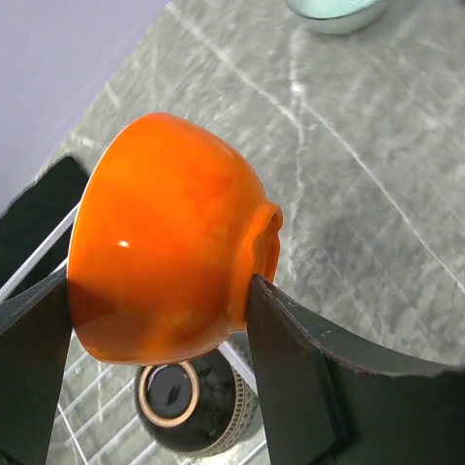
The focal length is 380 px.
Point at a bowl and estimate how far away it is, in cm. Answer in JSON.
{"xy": [177, 223], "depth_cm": 12.8}
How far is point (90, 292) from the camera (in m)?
0.128
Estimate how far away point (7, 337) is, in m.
0.087
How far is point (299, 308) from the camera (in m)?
0.105
